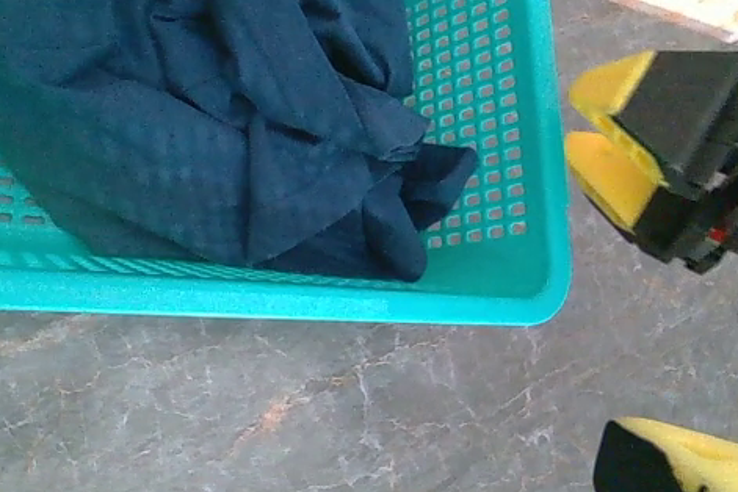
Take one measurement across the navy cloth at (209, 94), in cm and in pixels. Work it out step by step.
Actual span: about 23.0 cm
Opposite edges: (14, 171), (404, 19)
Span in the image = sqrt((404 - 14)^2 + (171 - 19)^2) = 419 px
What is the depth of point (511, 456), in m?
0.409
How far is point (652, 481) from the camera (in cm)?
8.0
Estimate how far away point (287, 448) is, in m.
0.340
